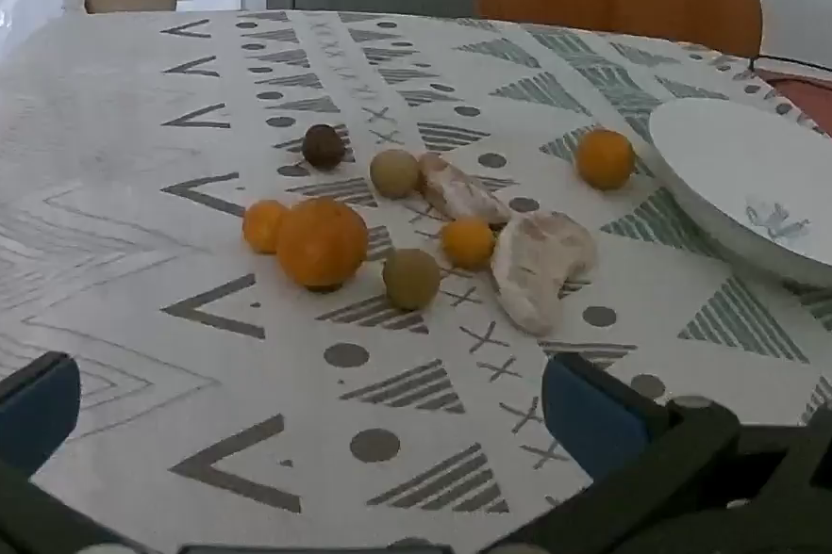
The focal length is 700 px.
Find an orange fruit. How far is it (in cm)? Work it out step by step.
Location: (324, 240)
Endpoints: (322, 198), (322, 289)
Size in pixels = 289 - 198 = 91 px
True size ≈ 4.2 cm
Distance from the camera = focal length * true size / size in pixels = 700 * 4.2 / 91 = 32.3 cm
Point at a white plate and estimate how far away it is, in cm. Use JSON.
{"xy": [770, 186], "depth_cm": 42.9}
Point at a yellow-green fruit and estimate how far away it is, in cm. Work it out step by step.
Location: (413, 275)
Endpoints: (411, 250), (411, 310)
Size in pixels = 310 - 250 = 60 px
True size ≈ 2.8 cm
Distance from the camera = focal length * true size / size in pixels = 700 * 2.8 / 60 = 32.7 cm
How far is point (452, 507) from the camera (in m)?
0.229
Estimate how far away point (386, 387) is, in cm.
27.7
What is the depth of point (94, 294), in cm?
30.6
